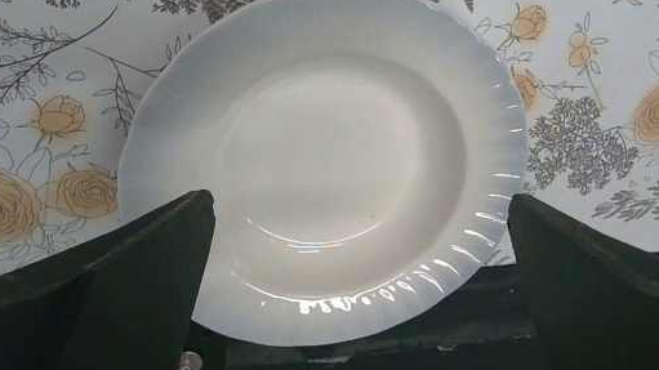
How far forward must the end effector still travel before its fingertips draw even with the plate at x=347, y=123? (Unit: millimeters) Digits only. 79
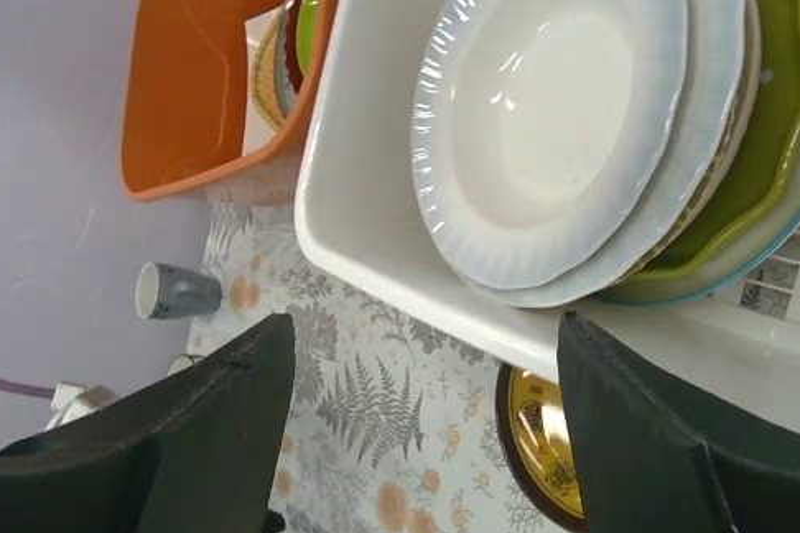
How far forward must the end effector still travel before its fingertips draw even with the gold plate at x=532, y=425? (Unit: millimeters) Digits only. 110
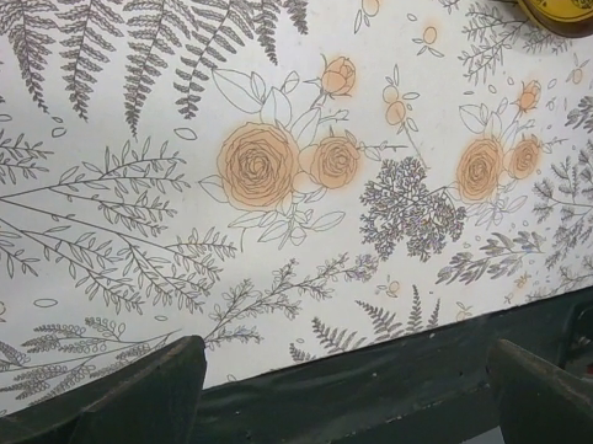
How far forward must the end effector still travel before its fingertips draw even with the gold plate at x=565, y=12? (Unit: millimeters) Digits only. 220
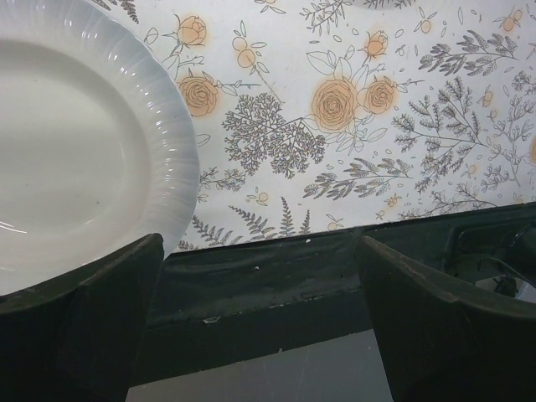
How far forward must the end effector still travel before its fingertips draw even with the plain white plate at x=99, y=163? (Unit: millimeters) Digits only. 71
